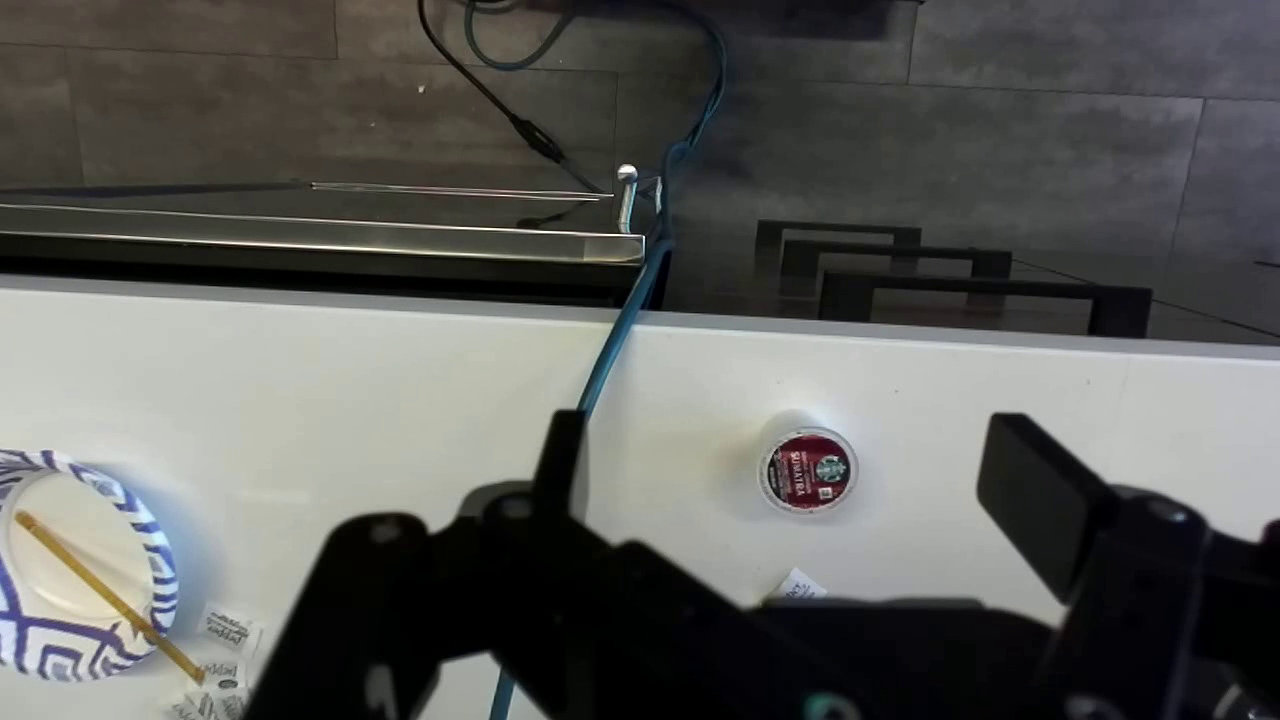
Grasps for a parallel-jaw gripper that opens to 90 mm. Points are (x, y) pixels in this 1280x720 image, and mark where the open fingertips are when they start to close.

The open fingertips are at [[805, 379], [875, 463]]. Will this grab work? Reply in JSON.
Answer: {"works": false, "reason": "slips"}

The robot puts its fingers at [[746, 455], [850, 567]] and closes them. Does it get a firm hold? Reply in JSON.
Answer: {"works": false, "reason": "finger_hits_object"}

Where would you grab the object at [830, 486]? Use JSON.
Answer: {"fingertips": [[736, 472], [862, 426]]}

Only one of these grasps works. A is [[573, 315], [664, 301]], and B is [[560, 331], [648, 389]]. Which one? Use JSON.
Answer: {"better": "B", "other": "slips"}

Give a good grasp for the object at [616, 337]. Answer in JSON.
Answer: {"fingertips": [[587, 333], [637, 358]]}

